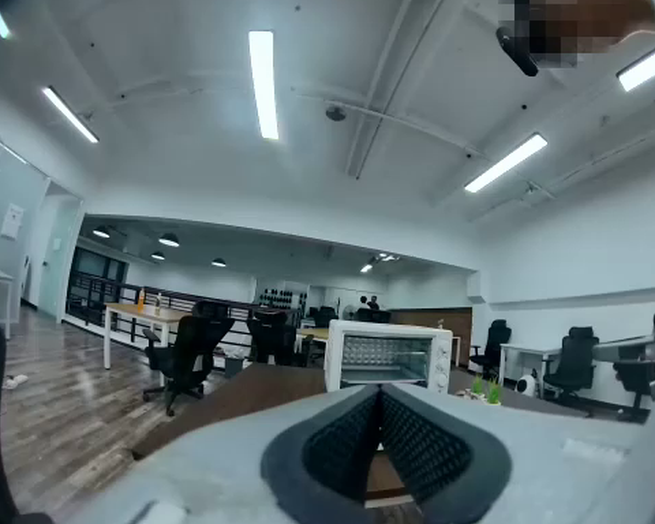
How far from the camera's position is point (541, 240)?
204.2cm

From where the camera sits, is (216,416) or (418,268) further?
(418,268)

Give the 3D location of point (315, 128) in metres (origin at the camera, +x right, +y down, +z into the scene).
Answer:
(-0.202, -1.725, 2.476)

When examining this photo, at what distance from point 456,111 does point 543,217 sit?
2099mm

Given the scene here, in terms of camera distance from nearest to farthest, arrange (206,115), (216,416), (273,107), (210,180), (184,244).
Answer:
(216,416) → (273,107) → (206,115) → (210,180) → (184,244)

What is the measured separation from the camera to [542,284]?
76.95 inches

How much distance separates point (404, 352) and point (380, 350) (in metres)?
0.10

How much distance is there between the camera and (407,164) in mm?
2744

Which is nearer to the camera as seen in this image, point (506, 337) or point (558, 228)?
point (558, 228)

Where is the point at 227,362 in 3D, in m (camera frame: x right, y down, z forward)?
(-1.288, 1.216, 2.358)

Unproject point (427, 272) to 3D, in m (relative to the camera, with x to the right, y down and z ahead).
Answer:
(2.308, 0.224, 4.375)

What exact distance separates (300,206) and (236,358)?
2258mm

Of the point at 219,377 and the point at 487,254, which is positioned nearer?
the point at 219,377

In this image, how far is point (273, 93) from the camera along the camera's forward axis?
60.03 inches

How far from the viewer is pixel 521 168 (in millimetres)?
1765

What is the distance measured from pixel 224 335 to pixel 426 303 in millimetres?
4092

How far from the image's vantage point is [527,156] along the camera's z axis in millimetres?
1260

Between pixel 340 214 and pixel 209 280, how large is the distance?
115.68 inches

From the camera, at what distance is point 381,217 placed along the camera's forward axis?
10.415 feet

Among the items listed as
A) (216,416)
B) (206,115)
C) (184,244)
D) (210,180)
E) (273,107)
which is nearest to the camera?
(216,416)

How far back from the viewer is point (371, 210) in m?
3.18

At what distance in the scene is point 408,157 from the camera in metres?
2.60

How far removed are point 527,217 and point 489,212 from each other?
0.65 meters
